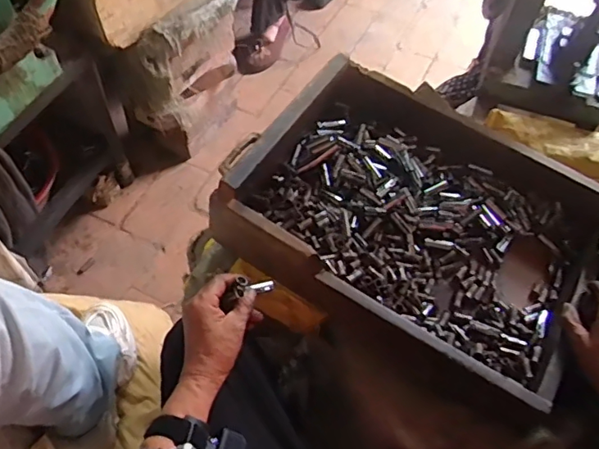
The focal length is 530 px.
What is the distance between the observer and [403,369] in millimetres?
666

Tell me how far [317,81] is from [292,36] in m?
0.88

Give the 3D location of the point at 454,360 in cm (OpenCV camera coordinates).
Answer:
(17.9, 15.7, 63.2)

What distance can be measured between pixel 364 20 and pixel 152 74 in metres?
0.87

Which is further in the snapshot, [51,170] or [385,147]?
[51,170]

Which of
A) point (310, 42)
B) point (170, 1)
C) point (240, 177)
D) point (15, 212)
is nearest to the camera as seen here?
point (240, 177)

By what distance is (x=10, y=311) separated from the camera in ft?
1.54

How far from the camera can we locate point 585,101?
0.96m

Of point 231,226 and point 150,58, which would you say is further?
point 150,58

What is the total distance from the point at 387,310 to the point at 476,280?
0.16m

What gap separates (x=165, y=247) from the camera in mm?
1195

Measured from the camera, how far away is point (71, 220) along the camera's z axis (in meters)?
1.20

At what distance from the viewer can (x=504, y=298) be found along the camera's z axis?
0.74 meters

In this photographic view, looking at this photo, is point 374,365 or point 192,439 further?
point 374,365

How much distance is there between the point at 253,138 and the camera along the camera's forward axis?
0.72 meters

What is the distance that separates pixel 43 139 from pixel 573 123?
1.07m

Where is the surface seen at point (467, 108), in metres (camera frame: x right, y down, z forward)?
(0.323, -0.224, 1.056)

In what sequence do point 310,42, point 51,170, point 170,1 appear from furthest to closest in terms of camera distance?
point 310,42, point 51,170, point 170,1

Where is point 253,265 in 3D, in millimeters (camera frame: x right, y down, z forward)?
(-62, 55, 710)

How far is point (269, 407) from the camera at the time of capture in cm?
60.1

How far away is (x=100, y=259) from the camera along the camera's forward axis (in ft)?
3.86

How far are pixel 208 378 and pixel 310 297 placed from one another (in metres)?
0.19

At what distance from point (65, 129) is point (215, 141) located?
35.9 cm
